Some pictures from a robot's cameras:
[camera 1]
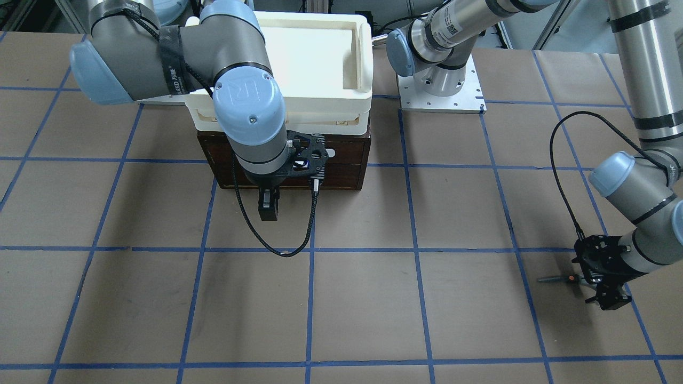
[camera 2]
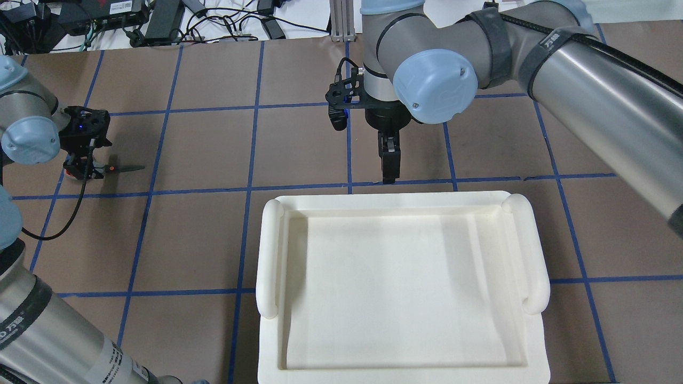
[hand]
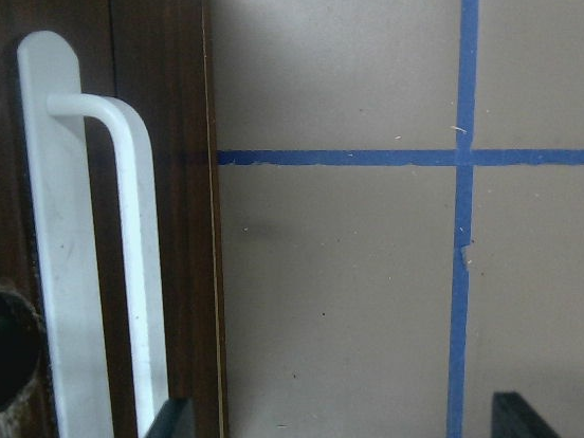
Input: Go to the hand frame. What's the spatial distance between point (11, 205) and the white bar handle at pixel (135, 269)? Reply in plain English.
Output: The actual distance between point (11, 205) and the white bar handle at pixel (135, 269) is close to 43mm.
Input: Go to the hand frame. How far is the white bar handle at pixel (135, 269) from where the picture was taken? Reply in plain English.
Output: The range from the camera to the white bar handle at pixel (135, 269) is 170mm.
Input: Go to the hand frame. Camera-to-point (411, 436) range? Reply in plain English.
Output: From the lens, point (411, 436) is about 327mm away.
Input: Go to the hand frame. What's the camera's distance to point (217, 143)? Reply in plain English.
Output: The estimated depth of point (217, 143) from the camera is 329mm.
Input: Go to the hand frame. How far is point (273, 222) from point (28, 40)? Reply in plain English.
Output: The vector from point (273, 222) to point (28, 40) has a length of 192mm.
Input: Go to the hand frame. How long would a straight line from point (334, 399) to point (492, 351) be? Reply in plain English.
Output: The actual distance between point (334, 399) and point (492, 351) is close to 109mm.
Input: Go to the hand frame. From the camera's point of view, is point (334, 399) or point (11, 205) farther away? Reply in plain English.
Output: Of the pair point (11, 205) and point (334, 399), the one farther out is point (334, 399).
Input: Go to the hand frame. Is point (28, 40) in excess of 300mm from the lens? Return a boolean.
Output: false
